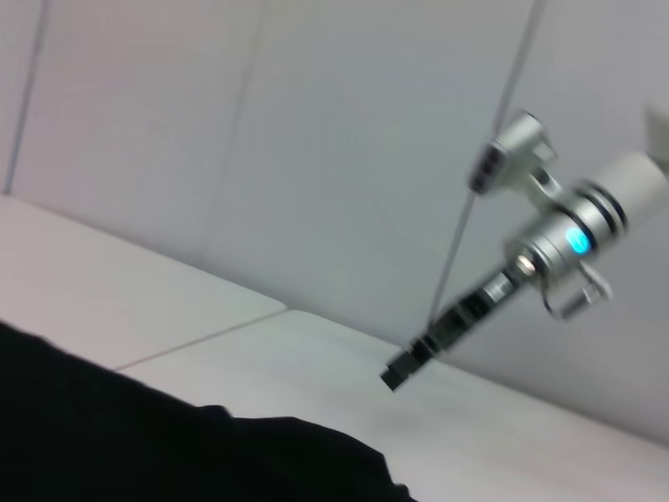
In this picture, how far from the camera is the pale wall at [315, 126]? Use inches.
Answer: ~32.2 inches.
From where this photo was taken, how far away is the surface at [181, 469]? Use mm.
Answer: ~423 millimeters.
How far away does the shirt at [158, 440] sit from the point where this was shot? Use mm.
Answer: ~448 millimeters.
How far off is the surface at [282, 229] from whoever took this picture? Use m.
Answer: ~0.853 meters.
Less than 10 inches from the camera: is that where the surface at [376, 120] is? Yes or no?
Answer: No.
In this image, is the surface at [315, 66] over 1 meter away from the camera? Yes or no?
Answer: No.
